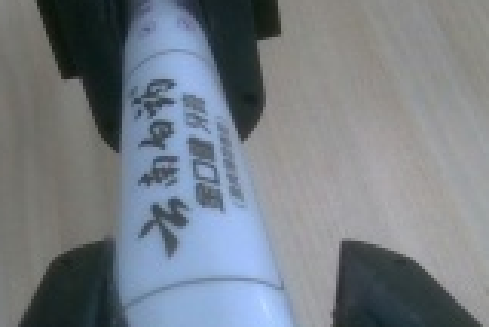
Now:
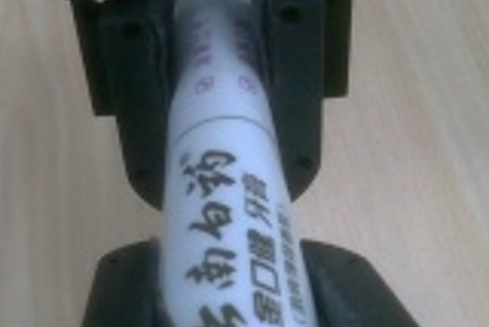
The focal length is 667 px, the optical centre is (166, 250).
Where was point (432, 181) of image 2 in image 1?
[396, 138]
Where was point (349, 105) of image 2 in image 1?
[309, 70]
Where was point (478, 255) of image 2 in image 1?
[445, 207]
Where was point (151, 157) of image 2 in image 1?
moved
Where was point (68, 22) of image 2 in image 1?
[30, 13]
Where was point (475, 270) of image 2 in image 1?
[442, 222]
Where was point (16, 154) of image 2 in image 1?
out of view
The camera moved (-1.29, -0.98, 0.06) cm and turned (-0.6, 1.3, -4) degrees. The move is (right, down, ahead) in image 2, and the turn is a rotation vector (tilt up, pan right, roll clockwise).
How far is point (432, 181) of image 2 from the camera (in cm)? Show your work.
In image 1: (396, 138)
Lens distortion: small
Corrected for the turn = (396, 138) rotated by (0.6, -1.3, 4) degrees = (387, 147)
Disparity in x = 387 − 432 = -45 px
Pixels from centre = 387 − 166 = 221 px
Depth = (focal length × move right − pixels from centre × move ahead) / disparity = (667 × (-1.29) − 221 × 0.06) / (-45) = (-860.43 − 13.26) / (-45) = -873.69 / (-45) = 19.4 cm
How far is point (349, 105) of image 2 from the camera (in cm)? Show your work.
In image 1: (309, 70)
Lens distortion: small
Corrected for the turn = (309, 70) rotated by (0.6, -1.3, 4) degrees = (306, 73)
Disparity in x = 306 − 349 = -43 px
Pixels from centre = 306 − 166 = 140 px
Depth = (focal length × move right − pixels from centre × move ahead) / disparity = (667 × (-1.29) − 140 × 0.06) / (-43) = (-860.43 − 8.4) / (-43) = -868.83 / (-43) = 20.2 cm
